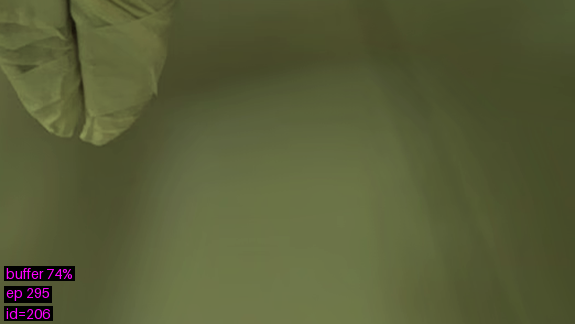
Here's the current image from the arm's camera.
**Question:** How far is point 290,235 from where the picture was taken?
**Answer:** about 20.2 inches

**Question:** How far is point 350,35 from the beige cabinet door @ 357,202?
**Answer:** about 6.7 inches

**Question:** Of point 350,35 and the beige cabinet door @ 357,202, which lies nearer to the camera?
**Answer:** the beige cabinet door @ 357,202

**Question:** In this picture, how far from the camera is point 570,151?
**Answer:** about 20.4 inches

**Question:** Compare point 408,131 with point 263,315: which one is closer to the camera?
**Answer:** point 263,315

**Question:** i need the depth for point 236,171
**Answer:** about 21.9 inches

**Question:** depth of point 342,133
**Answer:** about 22.1 inches

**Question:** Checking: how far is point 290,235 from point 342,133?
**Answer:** about 3.7 inches

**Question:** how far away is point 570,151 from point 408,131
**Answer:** about 4.0 inches

